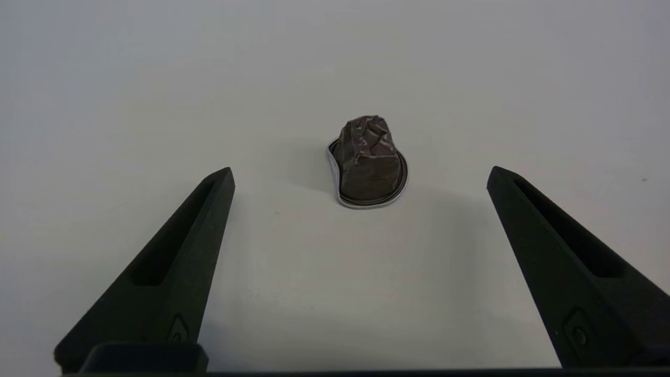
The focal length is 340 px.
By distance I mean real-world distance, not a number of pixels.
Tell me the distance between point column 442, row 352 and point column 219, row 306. It's about 8.3 centimetres.
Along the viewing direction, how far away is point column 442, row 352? I'd say 12.3 centimetres.
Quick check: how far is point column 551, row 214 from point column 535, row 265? About 1.5 centimetres, straight-line.
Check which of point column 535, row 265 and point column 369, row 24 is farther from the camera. Point column 369, row 24 sits farther back.
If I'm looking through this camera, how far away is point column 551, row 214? The camera is 9.3 centimetres from point column 551, row 214.
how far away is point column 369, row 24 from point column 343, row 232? Straight line: 12.2 centimetres.
